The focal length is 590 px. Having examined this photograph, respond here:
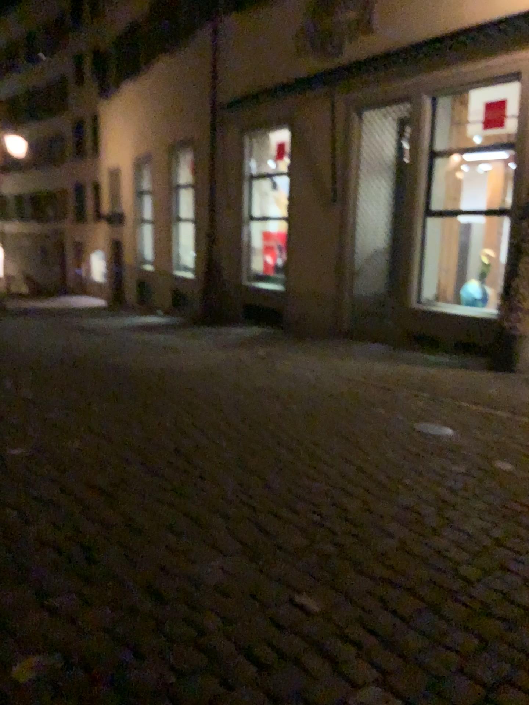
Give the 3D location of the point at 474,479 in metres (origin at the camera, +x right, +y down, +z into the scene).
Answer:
(1.37, 0.87, 3.85)

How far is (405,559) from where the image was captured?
107 inches

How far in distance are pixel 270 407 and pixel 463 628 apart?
2.82 metres

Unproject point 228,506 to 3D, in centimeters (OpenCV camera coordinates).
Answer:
(-19, 87, 317)

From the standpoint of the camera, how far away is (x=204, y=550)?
8.72 ft

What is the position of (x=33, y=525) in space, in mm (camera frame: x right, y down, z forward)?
(-1103, 868, 2834)

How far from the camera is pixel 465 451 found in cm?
432

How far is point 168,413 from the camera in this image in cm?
462

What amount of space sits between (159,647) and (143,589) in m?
0.38

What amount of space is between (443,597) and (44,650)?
5.02 ft

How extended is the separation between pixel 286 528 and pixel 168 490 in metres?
0.76

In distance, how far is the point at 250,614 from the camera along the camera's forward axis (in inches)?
87.4

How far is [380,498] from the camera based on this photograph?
11.2 ft

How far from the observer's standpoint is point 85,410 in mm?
4535

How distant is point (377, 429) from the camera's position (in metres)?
4.61

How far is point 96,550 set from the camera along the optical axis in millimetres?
2611

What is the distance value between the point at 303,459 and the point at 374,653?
77.5 inches
